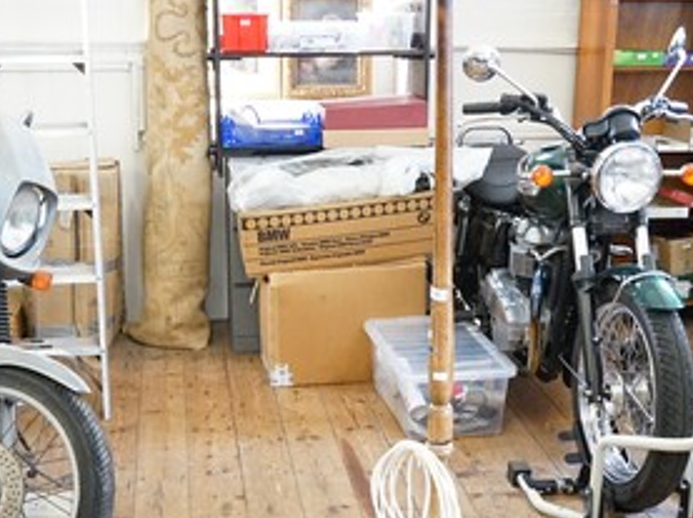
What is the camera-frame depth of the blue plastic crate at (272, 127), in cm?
373.6
